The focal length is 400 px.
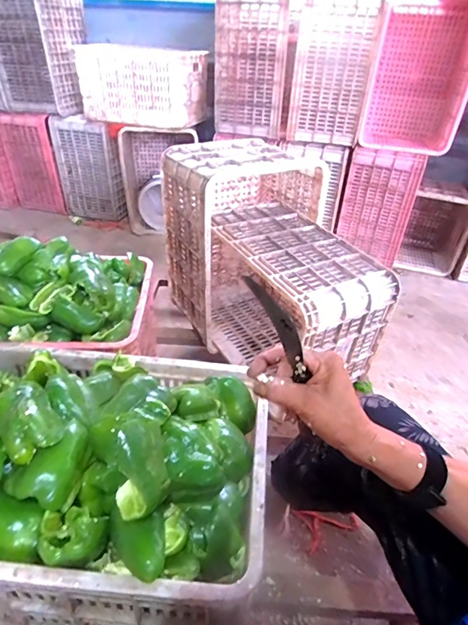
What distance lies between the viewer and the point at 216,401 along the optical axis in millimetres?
626

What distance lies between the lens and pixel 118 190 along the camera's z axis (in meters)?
1.85

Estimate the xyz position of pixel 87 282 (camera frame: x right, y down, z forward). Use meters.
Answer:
(-0.282, -0.058, 0.761)

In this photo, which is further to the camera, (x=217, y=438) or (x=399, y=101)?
(x=399, y=101)

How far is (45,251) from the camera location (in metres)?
0.79

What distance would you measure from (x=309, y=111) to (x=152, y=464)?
53.06 inches

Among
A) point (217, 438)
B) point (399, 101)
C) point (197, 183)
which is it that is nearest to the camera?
point (217, 438)

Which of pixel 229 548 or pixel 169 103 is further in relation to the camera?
pixel 169 103

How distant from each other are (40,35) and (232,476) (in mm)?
1825

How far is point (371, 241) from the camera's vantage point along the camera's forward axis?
153.0 cm

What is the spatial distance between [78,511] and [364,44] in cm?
145.0

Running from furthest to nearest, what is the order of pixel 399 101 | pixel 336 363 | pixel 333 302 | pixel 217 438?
pixel 399 101, pixel 333 302, pixel 217 438, pixel 336 363

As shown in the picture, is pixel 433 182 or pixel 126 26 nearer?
pixel 433 182

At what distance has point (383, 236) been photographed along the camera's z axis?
1497mm

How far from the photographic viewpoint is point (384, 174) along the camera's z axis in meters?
1.37

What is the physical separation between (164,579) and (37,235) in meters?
1.77

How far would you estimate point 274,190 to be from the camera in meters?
1.15

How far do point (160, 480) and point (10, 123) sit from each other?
1.96 m

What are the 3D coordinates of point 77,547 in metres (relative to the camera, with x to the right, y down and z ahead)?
(-0.168, 0.252, 0.425)

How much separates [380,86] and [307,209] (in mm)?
673

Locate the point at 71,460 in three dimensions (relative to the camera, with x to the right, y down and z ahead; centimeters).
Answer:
(-19.6, 18.0, 47.9)

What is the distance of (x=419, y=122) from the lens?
1369mm

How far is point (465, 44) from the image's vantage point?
1.14m
